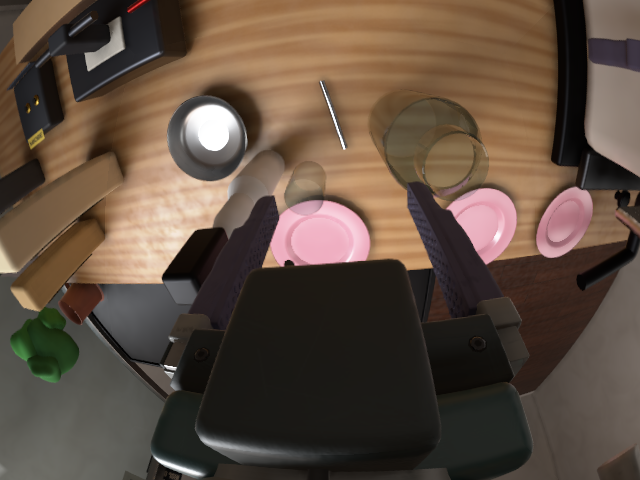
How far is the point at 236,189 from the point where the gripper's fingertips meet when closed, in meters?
0.209

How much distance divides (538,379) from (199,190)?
474.0 centimetres

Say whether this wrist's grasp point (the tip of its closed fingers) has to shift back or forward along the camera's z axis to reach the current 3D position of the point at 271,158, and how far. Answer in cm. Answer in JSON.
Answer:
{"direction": "forward", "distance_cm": 25.9}

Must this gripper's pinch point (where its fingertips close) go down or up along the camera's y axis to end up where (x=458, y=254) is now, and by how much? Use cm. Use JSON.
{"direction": "down", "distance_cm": 3.0}

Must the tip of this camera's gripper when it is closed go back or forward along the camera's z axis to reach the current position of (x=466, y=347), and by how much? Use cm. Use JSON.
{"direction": "back", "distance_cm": 11.4}

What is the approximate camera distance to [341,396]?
0.096 feet

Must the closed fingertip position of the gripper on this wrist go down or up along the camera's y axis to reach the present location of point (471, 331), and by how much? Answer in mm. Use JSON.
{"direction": "down", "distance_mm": 46}

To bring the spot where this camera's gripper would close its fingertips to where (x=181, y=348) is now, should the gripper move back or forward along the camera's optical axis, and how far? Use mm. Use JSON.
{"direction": "back", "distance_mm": 93}

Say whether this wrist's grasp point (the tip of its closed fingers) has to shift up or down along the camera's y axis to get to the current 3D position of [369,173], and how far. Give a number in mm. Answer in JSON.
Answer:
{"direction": "up", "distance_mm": 93}

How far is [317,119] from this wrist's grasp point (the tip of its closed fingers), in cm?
31.0

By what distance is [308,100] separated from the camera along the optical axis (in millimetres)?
405

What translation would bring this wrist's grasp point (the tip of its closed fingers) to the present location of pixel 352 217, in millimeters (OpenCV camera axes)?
(47, -17, 338)

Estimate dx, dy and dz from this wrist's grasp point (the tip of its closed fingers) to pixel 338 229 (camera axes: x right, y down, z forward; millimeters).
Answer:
(23, 4, 366)

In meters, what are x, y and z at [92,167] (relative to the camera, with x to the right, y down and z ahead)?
(-0.441, -0.141, 0.390)

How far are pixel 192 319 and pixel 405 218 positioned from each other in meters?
0.486

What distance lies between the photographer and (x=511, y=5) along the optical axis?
10.39 inches

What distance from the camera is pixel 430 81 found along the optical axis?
1.217 feet

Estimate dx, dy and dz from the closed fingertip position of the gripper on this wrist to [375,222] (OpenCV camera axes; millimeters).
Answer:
(94, -9, 358)

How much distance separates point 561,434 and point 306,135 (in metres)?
4.844

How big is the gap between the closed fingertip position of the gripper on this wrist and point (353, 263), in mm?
120
